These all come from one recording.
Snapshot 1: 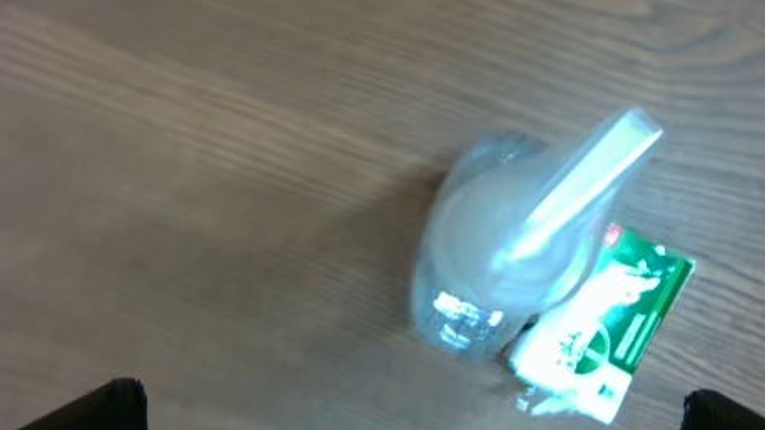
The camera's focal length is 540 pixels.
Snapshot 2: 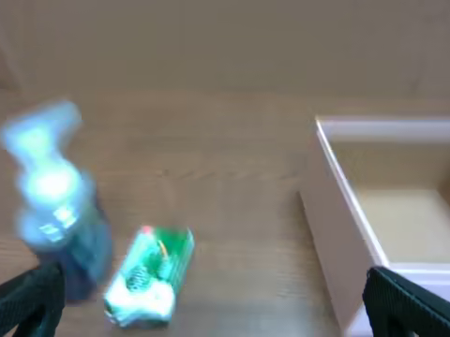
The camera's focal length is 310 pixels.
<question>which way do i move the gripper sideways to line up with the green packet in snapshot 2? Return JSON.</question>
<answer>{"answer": "left"}</answer>
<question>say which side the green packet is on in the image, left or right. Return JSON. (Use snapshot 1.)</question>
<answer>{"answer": "right"}</answer>
